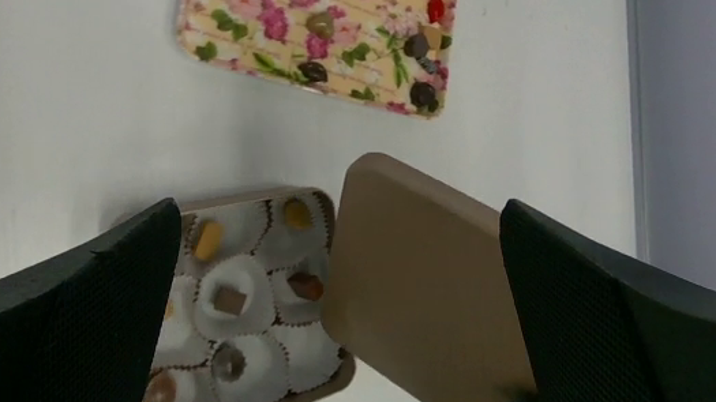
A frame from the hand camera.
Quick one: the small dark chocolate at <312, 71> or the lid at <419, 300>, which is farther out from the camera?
the small dark chocolate
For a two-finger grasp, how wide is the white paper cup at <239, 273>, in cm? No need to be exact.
~7 centimetres
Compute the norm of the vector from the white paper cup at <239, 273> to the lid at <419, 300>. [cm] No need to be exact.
~19 centimetres
